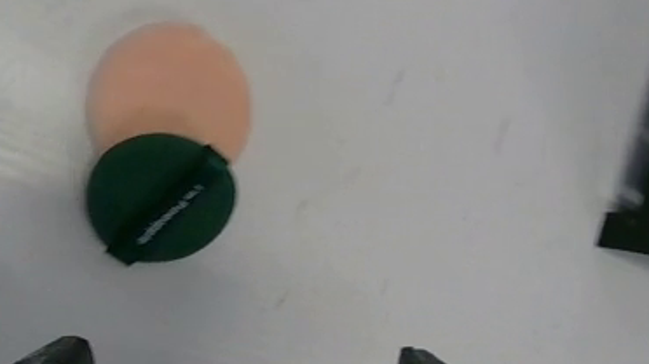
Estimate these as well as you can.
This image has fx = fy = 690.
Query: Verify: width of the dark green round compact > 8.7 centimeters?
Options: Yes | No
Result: No
